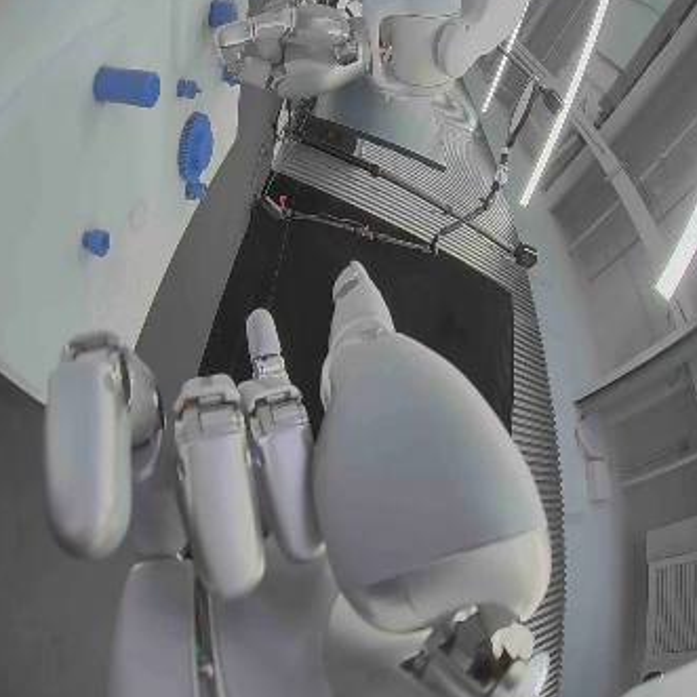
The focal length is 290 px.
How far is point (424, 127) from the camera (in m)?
0.712
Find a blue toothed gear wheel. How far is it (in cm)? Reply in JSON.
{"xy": [194, 140], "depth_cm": 23.5}
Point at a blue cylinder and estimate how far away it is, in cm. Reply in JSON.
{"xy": [131, 87], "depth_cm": 9.6}
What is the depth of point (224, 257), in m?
0.566
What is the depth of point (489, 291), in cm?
130.6
